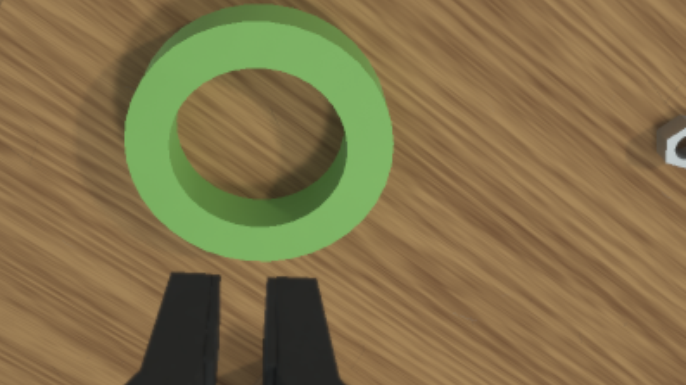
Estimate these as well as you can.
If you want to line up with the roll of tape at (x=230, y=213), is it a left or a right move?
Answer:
left
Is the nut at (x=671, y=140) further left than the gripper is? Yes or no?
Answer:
No
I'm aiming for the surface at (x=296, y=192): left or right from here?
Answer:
right
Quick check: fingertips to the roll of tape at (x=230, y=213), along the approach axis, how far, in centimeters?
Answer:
17.5
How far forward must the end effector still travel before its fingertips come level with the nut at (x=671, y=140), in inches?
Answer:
6.9
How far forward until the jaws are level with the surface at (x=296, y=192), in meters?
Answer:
0.191
